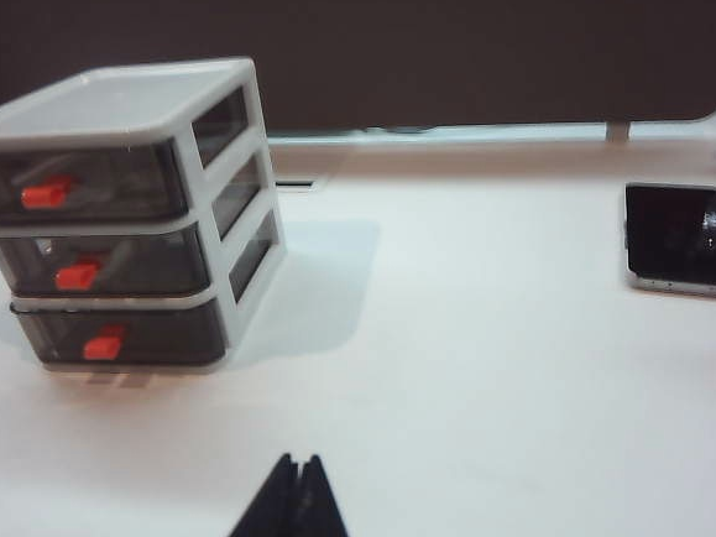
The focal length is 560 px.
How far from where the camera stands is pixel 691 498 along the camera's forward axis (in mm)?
245

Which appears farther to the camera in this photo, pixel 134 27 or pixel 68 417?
pixel 134 27

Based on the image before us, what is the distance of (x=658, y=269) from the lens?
0.38 m

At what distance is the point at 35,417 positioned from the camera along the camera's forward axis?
0.33 m

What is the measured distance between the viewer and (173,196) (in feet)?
0.95

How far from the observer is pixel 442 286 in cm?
40.5

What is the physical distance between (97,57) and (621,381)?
2.309ft

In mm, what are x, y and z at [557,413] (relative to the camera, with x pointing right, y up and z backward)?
(103, -75, -293)

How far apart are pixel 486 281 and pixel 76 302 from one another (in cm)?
26.9

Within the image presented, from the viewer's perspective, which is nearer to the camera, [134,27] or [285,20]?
[285,20]

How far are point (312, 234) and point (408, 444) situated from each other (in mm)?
250

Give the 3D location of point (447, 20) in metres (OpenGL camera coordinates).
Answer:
(0.092, 0.256, -0.580)

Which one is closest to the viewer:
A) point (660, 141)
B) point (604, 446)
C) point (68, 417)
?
point (604, 446)

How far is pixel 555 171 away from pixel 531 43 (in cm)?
13.3

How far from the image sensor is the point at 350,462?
27.9cm

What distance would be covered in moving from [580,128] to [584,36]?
0.13m

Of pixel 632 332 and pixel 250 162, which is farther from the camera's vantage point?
pixel 250 162

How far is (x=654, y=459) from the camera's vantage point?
10.38 inches

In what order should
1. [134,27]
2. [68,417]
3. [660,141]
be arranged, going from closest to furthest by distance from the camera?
[68,417] → [660,141] → [134,27]

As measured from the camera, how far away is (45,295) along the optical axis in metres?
0.33

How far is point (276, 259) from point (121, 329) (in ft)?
0.46

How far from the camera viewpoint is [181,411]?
321 millimetres

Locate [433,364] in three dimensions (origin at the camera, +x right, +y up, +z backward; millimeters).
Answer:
(45, -57, -335)
